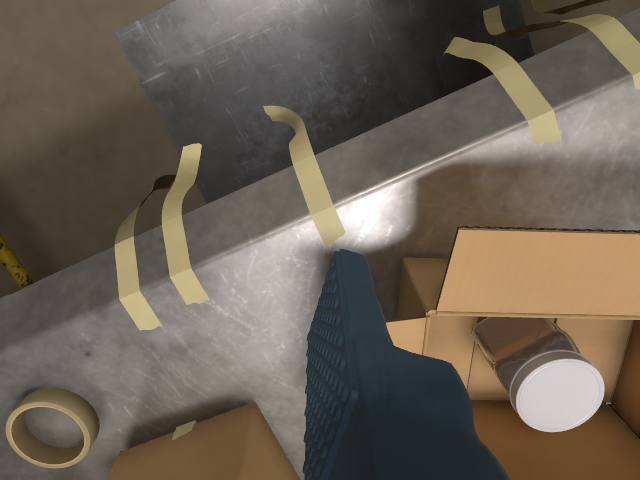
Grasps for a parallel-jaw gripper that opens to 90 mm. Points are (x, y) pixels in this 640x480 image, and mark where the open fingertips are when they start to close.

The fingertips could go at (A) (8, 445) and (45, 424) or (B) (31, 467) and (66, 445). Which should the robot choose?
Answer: A

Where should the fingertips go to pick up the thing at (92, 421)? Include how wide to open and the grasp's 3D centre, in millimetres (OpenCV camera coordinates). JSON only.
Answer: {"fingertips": [[11, 398], [36, 412]], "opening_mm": 30, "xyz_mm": [-323, 181, 508]}

